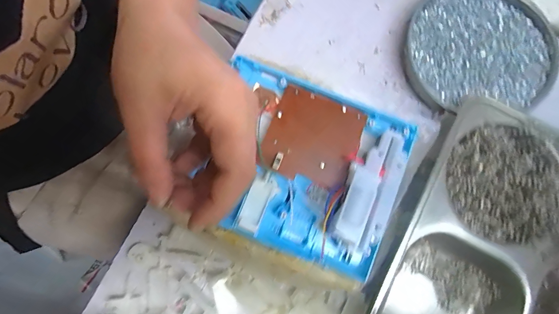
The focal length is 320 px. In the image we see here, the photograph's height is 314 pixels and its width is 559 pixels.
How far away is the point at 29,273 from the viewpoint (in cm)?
56.2

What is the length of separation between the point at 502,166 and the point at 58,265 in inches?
27.08

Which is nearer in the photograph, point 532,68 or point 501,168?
point 501,168

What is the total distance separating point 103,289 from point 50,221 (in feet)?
0.444

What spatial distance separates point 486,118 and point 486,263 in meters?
0.121

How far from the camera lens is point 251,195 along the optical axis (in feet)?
0.809

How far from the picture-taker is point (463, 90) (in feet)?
0.997

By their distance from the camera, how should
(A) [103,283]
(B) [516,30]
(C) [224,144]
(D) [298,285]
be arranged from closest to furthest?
(C) [224,144]
(D) [298,285]
(A) [103,283]
(B) [516,30]

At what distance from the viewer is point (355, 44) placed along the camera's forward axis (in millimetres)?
326

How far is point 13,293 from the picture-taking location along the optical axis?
544 mm

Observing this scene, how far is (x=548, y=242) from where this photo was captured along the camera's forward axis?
24.6 centimetres

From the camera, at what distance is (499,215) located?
256mm

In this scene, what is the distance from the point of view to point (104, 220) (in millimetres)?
344

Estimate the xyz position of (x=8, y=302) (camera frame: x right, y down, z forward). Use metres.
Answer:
(-0.455, 0.244, 0.538)

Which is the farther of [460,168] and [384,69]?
[384,69]

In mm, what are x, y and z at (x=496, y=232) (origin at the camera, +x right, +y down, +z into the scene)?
(173, 61, 256)

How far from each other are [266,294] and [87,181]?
22.9 centimetres

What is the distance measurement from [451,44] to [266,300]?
0.296 m

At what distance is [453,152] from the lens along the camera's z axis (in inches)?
10.44

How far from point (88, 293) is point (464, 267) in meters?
0.603

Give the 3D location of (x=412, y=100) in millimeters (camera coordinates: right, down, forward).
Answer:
(129, -55, 313)

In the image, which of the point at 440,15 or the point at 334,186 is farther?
the point at 440,15

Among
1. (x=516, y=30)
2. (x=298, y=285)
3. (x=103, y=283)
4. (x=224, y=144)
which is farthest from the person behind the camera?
(x=516, y=30)
